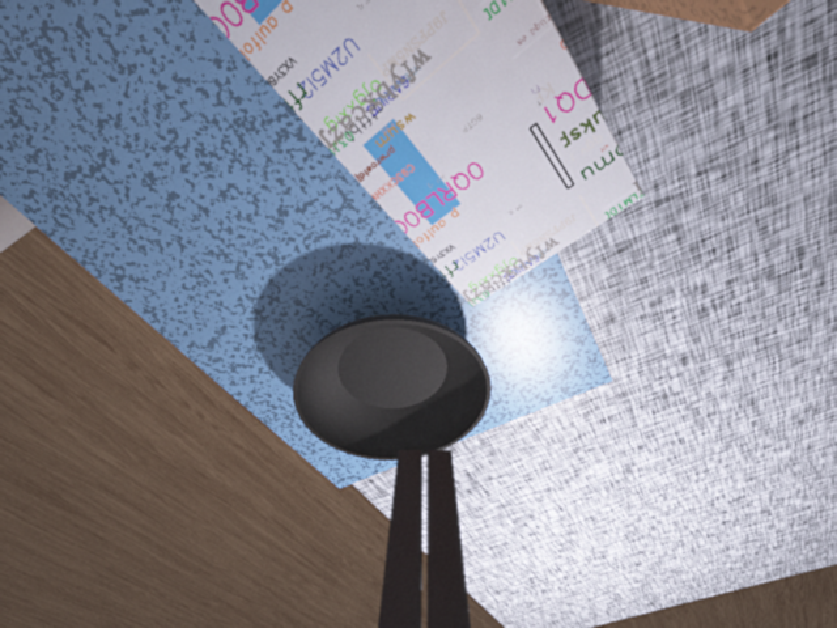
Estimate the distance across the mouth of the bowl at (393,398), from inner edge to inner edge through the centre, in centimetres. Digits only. 14
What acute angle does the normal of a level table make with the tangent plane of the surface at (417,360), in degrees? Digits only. 90
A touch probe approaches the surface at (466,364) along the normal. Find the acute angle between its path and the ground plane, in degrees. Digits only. 49
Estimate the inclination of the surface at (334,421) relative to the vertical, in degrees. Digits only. 41
